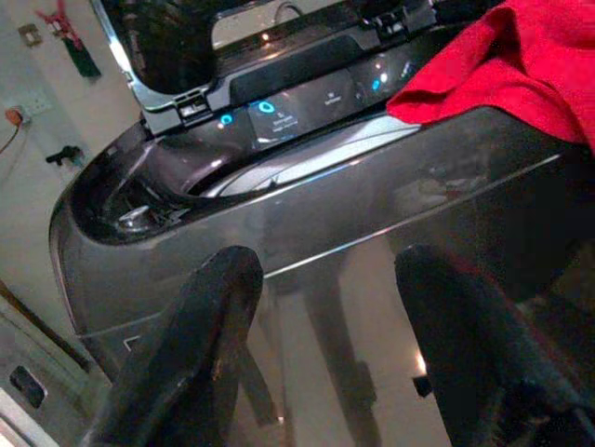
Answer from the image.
**Of pixel (458, 326) and the control panel near (316, 92), is the latter farther from the camera?**
Yes

**Which is at a greater distance from the camera, pixel (573, 34) or pixel (187, 36)? Tell me briefly.**
Pixel (187, 36) is the more distant one.

**So how far away from us is pixel (470, 75) in this picture? Tell me briefly.**
Roughly 10.2 inches from the viewpoint.

**How far would I have to move to get from pixel (241, 295) to the control panel near (316, 92) in a straight line? Tell me briefly.**
Roughly 23.7 inches.

**I need the actual distance from pixel (573, 34) to pixel (470, 75), not the on-screen one. Tell me briefly.**
Best guess: 2.3 inches.

**please estimate depth for pixel (241, 295)
Tell me briefly.**
The depth is 3.2 inches.

